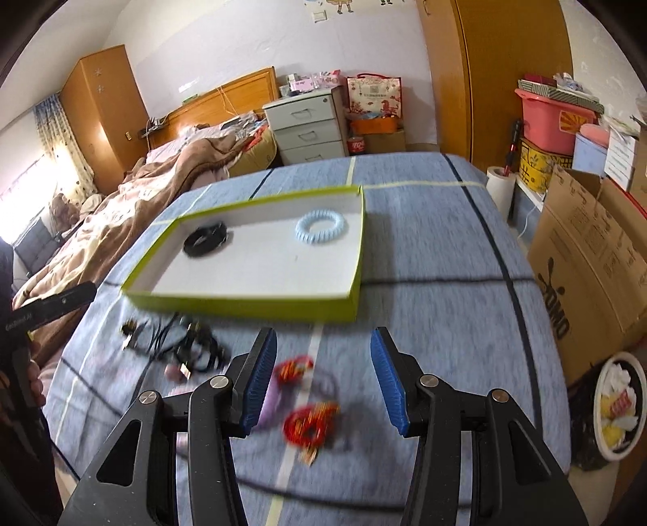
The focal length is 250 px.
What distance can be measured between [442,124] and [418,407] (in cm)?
155.1

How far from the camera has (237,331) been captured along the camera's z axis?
0.638ft

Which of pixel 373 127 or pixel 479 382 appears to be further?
pixel 373 127

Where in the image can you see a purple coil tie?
(270, 405)

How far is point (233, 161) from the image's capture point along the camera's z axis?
1046mm

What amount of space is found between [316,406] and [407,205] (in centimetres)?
22.6

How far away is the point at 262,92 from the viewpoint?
1378 millimetres

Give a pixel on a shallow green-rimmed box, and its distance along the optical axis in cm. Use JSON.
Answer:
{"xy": [243, 303], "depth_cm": 18.1}

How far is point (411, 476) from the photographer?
94 millimetres

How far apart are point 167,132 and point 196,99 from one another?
1.561 ft

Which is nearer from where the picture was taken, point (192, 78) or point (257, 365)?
point (257, 365)

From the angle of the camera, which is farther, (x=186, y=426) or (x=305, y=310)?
(x=305, y=310)

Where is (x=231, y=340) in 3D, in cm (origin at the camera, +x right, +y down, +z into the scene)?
(-7.4, 5.6, 18.9)

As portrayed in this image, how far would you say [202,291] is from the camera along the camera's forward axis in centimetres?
23.8

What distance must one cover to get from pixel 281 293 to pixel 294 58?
5.959ft

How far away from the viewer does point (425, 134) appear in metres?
1.464

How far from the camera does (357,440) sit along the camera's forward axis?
118 mm

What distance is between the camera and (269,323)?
0.634 feet

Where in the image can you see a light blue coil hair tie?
(320, 225)

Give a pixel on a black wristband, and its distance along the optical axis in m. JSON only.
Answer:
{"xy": [205, 241], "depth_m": 0.279}

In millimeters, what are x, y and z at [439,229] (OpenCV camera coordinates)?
(116, -42, 225)
